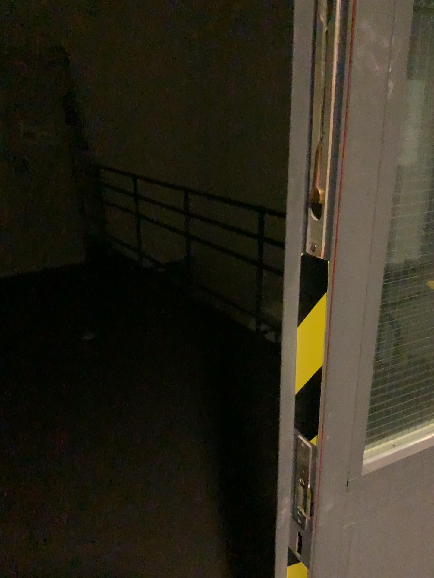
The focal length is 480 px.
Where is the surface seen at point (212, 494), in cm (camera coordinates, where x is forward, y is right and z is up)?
(195, -1, -86)

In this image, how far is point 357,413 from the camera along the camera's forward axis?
0.58 m

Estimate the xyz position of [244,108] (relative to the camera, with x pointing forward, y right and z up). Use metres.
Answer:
(4.76, 0.28, 1.72)

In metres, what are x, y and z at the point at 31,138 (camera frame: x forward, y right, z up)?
(4.36, -1.67, 1.31)

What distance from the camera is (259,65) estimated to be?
4453mm

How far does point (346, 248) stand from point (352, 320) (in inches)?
3.2

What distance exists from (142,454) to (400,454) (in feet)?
5.64

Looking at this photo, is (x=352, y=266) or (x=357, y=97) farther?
(x=352, y=266)

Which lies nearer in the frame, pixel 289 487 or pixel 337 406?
pixel 337 406

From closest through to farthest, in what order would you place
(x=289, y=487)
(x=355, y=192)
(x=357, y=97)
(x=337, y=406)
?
(x=357, y=97) → (x=355, y=192) → (x=337, y=406) → (x=289, y=487)

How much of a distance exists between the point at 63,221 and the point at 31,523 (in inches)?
131

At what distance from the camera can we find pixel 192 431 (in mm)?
2326

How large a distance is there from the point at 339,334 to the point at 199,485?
1664mm

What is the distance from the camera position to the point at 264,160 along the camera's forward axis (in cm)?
468

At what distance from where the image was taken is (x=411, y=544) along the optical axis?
754 mm

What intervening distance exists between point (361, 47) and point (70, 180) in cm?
454

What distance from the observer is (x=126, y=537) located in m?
1.76

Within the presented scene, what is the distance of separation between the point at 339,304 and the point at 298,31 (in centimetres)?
31

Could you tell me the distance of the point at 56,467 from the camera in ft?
6.90

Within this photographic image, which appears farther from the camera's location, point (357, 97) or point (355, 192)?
point (355, 192)

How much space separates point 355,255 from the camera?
514mm

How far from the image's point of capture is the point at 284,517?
66cm

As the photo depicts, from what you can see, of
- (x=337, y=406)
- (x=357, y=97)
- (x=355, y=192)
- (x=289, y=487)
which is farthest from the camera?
(x=289, y=487)
